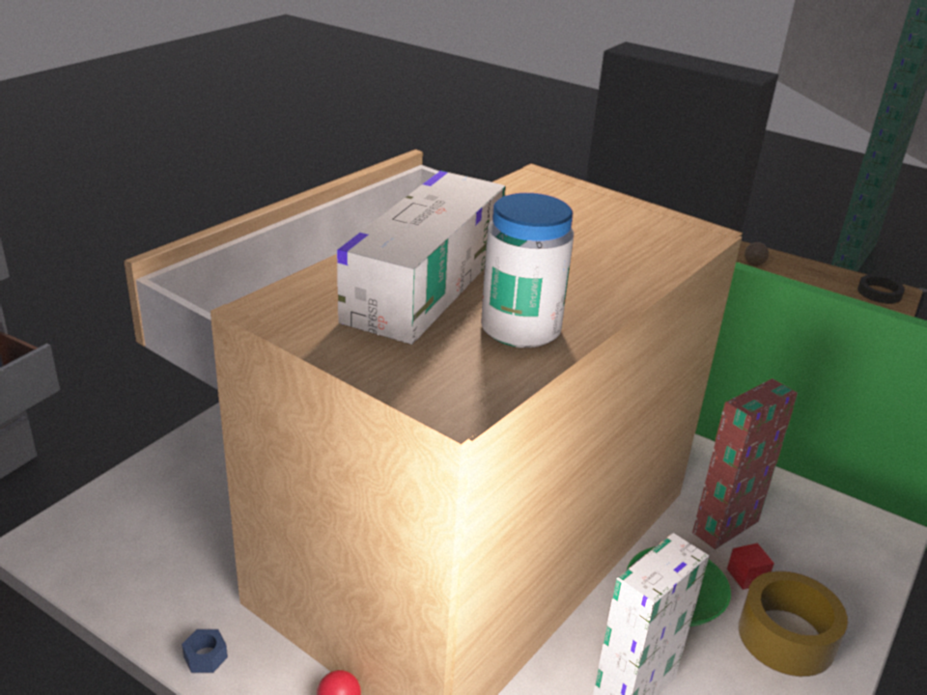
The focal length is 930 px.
distance the box @ (416, 257) and the surface at (615, 396)
Answer in cm.
Answer:
24.7 centimetres.
Is the cube @ (748, 564) less than 78 centimetres away from where the picture was taken?
Answer:
No.
does the surface at (673, 389) sit further than 60 centimetres away from the lens
Answer:
Yes.
What depth does the camera see the nut @ (205, 659) at? Answer in cm.
Answer:
92.2 centimetres.
What's the camera depth reading for the box @ (416, 257)? Answer in cm.
Answer:
76.6 centimetres.
Check: the surface at (36, 398) nearer than 100 centimetres to camera?
Answer:
No.
How far off is the surface at (313, 208) from whoever took this picture? Answer in cm.
Answer:
109.7 centimetres.
Tell me if the surface at (138, 192) is beyond 280 centimetres from the camera.
Answer:
Yes.
